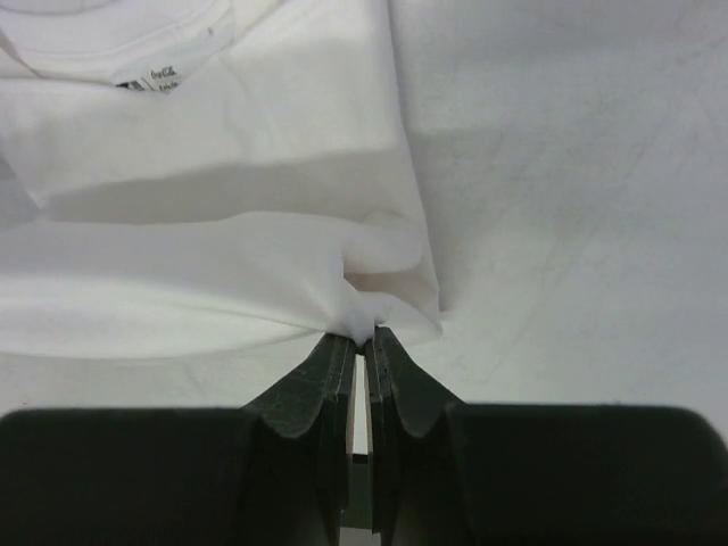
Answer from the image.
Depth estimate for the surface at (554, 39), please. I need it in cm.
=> 21.8
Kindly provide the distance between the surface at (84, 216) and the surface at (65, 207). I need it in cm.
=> 1.7
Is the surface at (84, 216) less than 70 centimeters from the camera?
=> yes
